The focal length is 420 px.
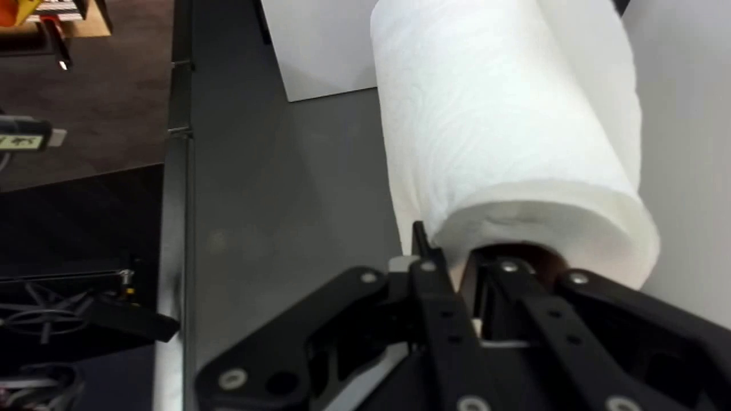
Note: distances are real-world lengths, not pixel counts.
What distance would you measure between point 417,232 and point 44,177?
2751mm

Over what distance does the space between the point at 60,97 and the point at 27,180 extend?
673 mm

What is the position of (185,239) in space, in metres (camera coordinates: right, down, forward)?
(-0.373, 0.066, 0.858)

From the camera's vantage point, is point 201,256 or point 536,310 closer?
point 536,310

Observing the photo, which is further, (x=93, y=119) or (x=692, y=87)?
(x=93, y=119)

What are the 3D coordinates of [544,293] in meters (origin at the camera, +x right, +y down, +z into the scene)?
(0.047, 0.023, 0.111)

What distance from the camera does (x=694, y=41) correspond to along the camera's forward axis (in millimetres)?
565

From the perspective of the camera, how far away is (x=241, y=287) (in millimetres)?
796

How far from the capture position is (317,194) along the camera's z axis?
0.906 meters

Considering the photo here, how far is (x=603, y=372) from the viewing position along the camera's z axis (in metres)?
0.077

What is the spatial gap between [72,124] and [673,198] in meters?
2.366

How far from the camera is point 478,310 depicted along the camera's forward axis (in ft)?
0.456

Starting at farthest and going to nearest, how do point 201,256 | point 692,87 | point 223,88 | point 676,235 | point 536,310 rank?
point 223,88 > point 201,256 > point 676,235 > point 692,87 > point 536,310

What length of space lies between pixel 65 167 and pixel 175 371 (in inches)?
80.25

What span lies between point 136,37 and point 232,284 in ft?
4.702

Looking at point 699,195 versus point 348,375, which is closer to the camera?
point 348,375

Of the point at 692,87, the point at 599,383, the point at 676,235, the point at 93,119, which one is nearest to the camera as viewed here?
the point at 599,383

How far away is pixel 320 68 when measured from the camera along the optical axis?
3.216 feet

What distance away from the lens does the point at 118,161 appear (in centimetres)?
228.3

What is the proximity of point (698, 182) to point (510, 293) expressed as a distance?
69.7 centimetres

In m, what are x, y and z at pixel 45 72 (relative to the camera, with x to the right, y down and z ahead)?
(-1.362, -0.568, 1.773)

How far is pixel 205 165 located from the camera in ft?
3.165

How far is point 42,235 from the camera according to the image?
214.6cm
